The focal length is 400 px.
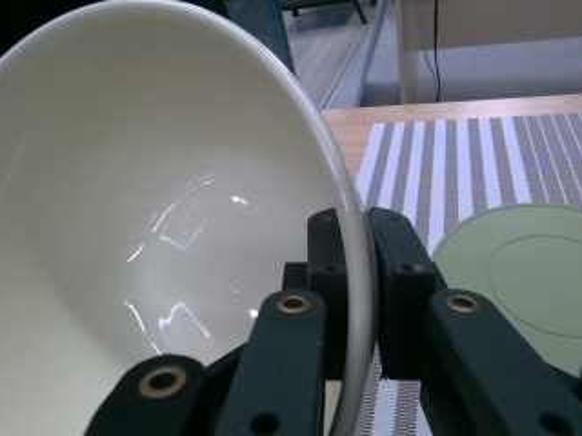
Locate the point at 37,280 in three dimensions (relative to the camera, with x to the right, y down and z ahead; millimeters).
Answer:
(-104, 26, 171)

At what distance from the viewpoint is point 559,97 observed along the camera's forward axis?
1.357 feet

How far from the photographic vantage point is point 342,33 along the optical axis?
115.09 inches

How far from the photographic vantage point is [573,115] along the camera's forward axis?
0.380 m

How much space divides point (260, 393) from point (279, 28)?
2055 mm

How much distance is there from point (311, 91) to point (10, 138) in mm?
2173

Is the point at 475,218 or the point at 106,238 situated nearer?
the point at 106,238

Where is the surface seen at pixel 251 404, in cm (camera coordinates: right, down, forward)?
(-0.5, 2.4, 5.1)

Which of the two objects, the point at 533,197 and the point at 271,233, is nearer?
the point at 271,233

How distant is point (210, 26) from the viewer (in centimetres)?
9.7

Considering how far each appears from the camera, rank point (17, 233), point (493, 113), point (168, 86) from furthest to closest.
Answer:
point (493, 113) > point (17, 233) > point (168, 86)

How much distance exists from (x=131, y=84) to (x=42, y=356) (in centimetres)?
11.3

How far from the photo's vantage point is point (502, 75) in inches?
74.66

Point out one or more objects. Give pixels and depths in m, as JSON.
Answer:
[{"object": "cream bowl", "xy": [120, 273], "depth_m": 0.179}, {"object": "striped mat", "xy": [528, 155], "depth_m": 0.349}, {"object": "green plate", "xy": [575, 280], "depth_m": 0.237}]

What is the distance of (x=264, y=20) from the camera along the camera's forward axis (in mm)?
1835

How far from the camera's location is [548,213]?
285mm

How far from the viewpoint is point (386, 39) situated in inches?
81.85

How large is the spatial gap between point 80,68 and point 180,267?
0.084 metres
